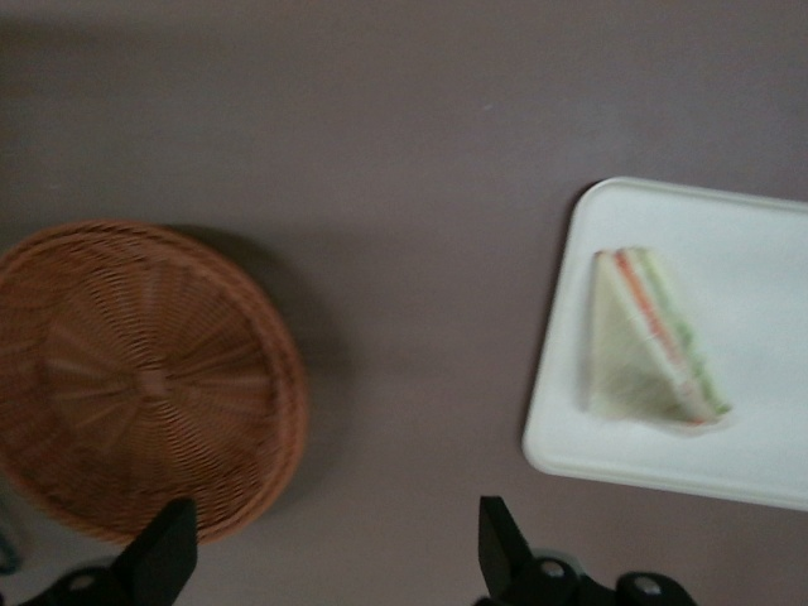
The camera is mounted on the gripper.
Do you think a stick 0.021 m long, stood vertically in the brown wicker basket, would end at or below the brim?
Yes.

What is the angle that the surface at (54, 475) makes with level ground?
~53 degrees.

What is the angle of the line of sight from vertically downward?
~14 degrees.

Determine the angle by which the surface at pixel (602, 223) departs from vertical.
~89 degrees.

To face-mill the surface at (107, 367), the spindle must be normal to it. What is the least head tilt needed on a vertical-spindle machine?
~2 degrees.

